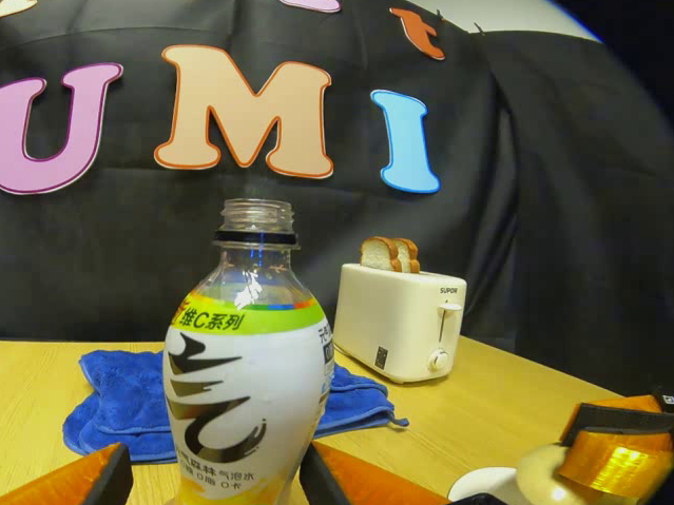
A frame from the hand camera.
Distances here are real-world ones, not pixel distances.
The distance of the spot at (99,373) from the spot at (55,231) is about 355mm.
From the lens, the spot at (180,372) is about 84mm away.
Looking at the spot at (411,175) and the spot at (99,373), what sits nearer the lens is the spot at (99,373).
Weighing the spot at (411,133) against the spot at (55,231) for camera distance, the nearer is the spot at (55,231).
